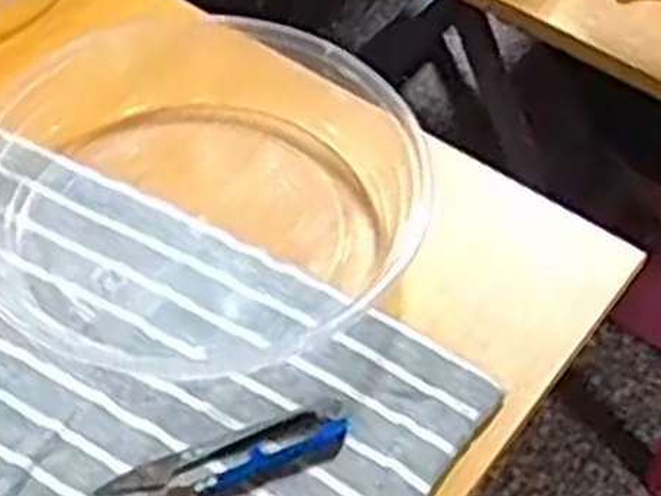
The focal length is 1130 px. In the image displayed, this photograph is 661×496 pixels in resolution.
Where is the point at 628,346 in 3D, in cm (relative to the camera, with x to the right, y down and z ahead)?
(29.9, 9.9, 114.2)

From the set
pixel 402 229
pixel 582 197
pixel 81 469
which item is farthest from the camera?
pixel 582 197

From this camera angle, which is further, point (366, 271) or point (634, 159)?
point (634, 159)

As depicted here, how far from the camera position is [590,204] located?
99.7cm

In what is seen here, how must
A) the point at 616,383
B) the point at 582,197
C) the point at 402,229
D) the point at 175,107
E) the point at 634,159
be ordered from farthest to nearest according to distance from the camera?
the point at 616,383
the point at 582,197
the point at 634,159
the point at 175,107
the point at 402,229

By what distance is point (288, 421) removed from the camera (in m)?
0.462

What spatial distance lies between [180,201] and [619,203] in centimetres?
53.5

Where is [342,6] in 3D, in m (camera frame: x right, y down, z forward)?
(0.015, -0.308, 1.448)

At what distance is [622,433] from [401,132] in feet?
2.147

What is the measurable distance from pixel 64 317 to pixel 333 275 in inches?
4.80

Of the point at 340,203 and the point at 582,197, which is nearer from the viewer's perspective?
the point at 340,203

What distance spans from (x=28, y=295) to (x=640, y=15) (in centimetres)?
41.1

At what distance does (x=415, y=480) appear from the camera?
0.446m

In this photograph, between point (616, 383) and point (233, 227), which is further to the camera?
point (616, 383)

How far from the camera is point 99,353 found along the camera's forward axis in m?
0.482

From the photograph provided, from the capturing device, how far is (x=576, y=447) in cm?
107.5

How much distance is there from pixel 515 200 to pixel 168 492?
22.0 centimetres

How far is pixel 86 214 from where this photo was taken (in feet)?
1.728

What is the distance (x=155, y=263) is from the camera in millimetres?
511

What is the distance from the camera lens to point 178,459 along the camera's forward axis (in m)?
0.451

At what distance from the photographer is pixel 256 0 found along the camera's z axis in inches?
58.64

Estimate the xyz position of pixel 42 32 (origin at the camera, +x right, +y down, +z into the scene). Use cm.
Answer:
(-14.8, -11.1, 58.2)

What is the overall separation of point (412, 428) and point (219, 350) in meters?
0.090
